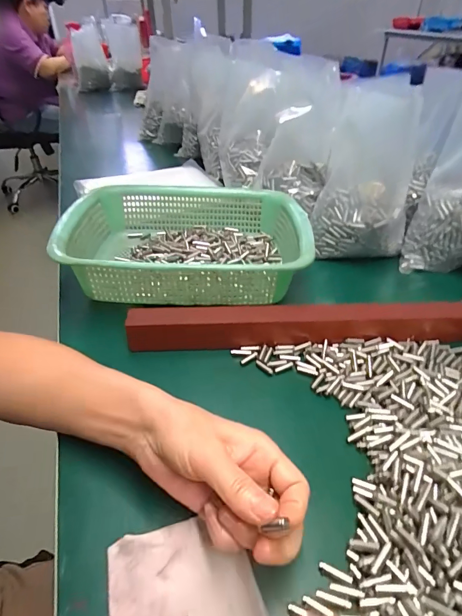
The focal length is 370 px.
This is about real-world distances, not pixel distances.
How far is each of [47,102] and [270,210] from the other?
2001 millimetres

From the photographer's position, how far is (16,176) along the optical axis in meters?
2.36

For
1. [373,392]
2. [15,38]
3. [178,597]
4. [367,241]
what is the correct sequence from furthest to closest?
[15,38], [367,241], [373,392], [178,597]

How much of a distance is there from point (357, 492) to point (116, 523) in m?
0.17

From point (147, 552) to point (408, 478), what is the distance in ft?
0.62

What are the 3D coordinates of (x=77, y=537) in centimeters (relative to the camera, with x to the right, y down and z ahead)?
(-10.4, 15.5, 25.5)

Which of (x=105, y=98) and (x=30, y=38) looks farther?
(x=30, y=38)

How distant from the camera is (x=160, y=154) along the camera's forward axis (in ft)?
3.18

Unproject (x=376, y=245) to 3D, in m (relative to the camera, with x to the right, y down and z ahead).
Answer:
(0.202, -0.087, 0.504)

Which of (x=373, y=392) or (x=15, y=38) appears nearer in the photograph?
(x=373, y=392)

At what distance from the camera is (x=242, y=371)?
373 mm

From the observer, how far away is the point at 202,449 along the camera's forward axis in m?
0.22

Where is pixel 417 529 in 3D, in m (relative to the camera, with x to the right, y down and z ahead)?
(0.123, 0.147, 0.247)

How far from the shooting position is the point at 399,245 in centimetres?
53.0

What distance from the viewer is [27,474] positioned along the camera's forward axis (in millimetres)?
498

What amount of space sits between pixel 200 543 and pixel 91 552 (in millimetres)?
72

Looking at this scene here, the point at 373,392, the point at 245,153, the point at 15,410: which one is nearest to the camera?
the point at 15,410

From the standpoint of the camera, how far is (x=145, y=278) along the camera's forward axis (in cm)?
39.5

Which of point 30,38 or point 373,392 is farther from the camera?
point 30,38

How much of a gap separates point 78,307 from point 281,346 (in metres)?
0.25

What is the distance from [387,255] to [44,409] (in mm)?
466

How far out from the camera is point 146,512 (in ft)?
0.88

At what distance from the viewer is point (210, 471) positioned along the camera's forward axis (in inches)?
8.32
